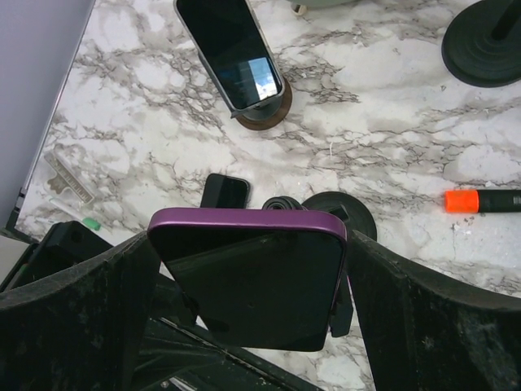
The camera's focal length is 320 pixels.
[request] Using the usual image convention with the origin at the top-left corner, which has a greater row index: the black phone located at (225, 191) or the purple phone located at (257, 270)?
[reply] the purple phone
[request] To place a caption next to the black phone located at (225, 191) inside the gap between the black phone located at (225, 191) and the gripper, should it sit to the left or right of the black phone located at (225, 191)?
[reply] right
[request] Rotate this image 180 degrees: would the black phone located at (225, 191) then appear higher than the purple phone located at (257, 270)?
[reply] no
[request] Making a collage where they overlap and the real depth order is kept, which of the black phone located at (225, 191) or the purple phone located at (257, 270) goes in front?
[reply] the purple phone
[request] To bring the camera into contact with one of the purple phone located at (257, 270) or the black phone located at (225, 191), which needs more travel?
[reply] the black phone
